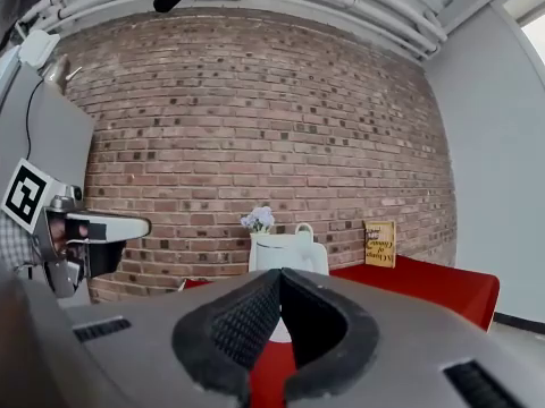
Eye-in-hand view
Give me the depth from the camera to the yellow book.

81.3 cm

